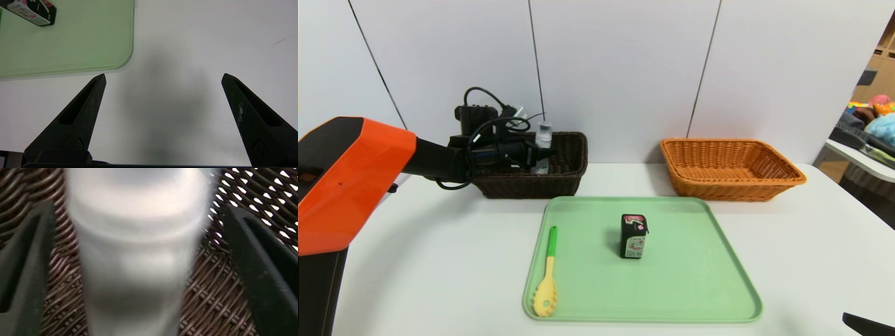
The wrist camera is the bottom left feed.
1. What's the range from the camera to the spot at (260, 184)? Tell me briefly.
The spot at (260, 184) sits about 190 millimetres away.
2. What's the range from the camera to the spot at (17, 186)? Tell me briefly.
The spot at (17, 186) sits about 141 millimetres away.
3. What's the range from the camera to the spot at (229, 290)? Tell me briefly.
The spot at (229, 290) sits about 219 millimetres away.
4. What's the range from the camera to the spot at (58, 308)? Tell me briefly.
The spot at (58, 308) sits about 198 millimetres away.
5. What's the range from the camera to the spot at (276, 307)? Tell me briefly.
The spot at (276, 307) sits about 95 millimetres away.
